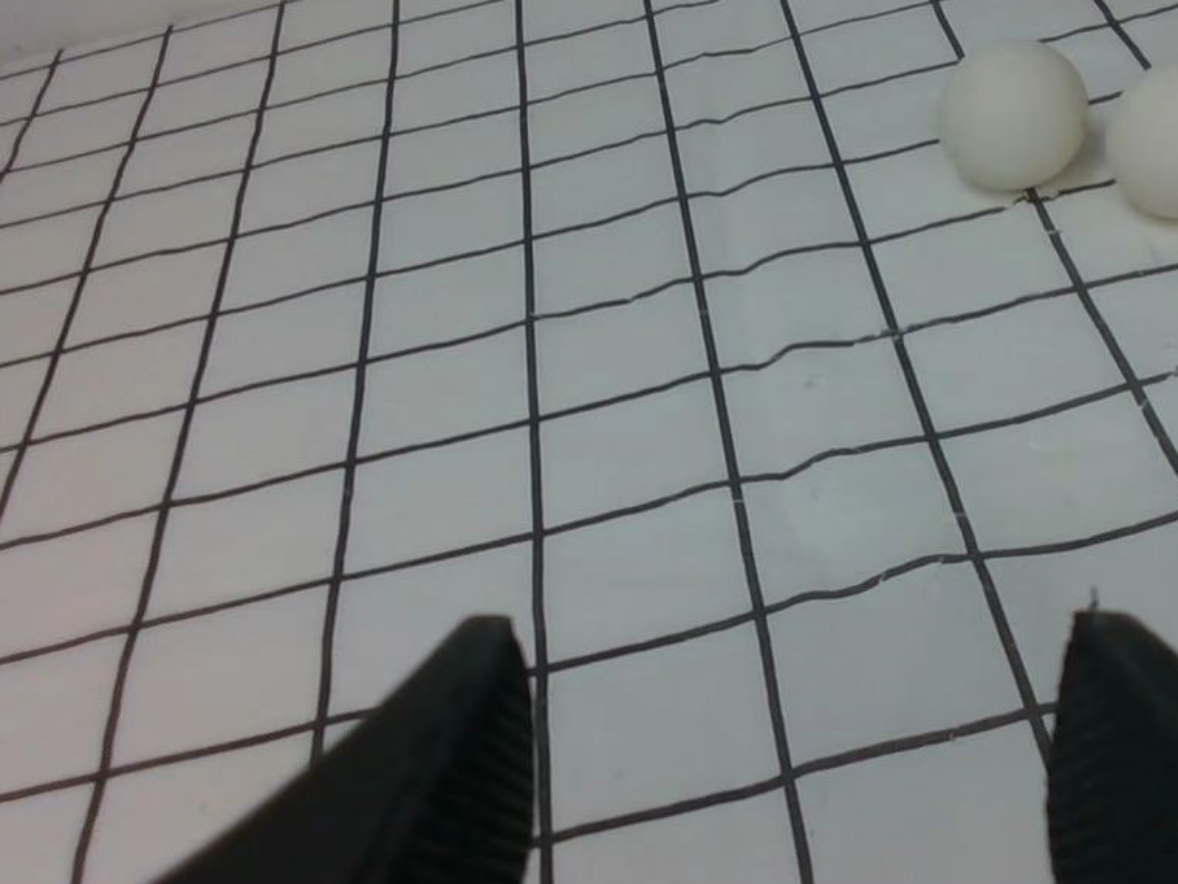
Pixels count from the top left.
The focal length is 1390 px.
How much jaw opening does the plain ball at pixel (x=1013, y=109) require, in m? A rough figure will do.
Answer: Just about 0.04 m.
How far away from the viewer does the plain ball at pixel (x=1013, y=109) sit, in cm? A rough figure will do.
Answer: Depth: 37 cm.
